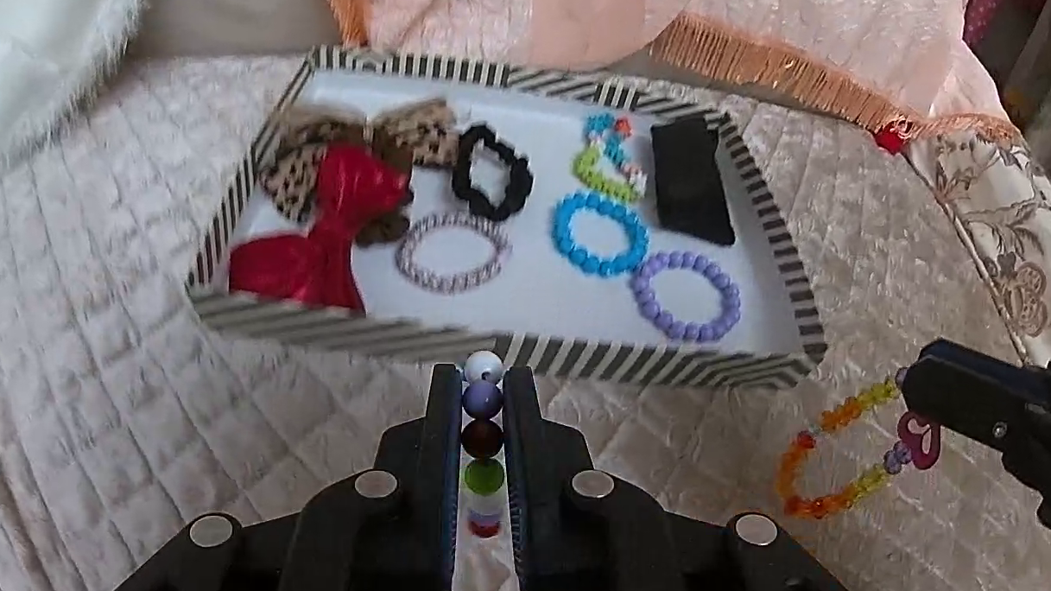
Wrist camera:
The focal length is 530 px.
> Explaining to a person looking back at the camera: is the black scrunchie on their left or right relative to the red bow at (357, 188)?
left
> If the camera pans left, will the red bow drift toward the middle of the frame?
yes
